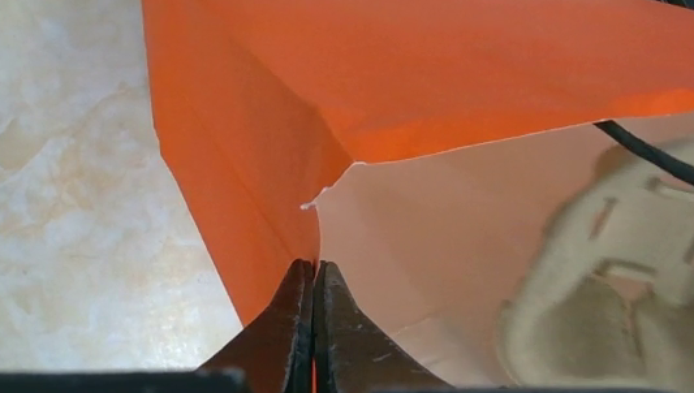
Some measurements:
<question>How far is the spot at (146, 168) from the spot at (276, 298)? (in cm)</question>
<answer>29.5</answer>
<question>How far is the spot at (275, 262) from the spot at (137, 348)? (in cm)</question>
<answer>26.8</answer>
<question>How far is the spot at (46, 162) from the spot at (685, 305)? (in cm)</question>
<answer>35.8</answer>
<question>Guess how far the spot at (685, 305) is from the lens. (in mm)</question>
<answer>215</answer>
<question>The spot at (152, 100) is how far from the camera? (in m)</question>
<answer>0.358</answer>
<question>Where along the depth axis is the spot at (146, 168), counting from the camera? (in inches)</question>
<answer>14.9</answer>
